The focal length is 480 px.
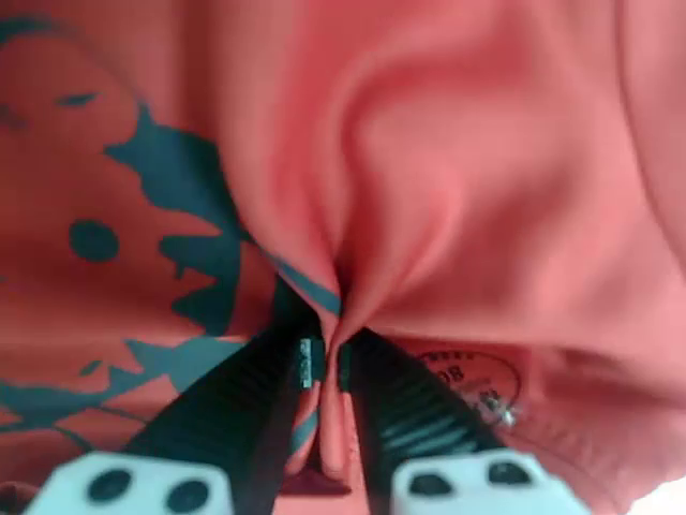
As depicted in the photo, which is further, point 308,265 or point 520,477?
point 308,265

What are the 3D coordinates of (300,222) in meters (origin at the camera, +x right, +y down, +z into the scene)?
(-0.013, -0.009, 0.120)

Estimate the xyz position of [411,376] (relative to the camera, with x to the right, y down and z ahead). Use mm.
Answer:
(12, 26, 105)

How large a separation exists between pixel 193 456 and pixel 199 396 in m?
0.016

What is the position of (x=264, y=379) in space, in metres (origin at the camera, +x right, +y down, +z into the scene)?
(-0.019, 0.026, 0.104)

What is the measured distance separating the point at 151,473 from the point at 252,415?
0.022 metres

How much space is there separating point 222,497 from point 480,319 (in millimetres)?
84

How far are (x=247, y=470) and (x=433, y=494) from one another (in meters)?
0.030

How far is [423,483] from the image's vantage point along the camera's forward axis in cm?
7.7

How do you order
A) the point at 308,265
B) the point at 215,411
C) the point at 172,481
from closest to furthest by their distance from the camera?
the point at 172,481
the point at 215,411
the point at 308,265

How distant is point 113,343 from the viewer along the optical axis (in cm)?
13.1

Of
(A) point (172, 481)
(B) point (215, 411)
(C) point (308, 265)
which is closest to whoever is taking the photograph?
(A) point (172, 481)

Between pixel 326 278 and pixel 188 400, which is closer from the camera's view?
pixel 188 400

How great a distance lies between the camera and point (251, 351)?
0.113 m

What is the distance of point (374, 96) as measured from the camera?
0.113m

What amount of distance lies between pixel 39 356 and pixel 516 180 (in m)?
0.133

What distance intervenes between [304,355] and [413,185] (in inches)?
1.97

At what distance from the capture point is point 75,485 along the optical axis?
0.235ft

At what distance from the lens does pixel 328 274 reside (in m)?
0.125

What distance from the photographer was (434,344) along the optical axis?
0.465ft

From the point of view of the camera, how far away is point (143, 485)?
72 millimetres

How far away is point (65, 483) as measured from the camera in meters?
0.072
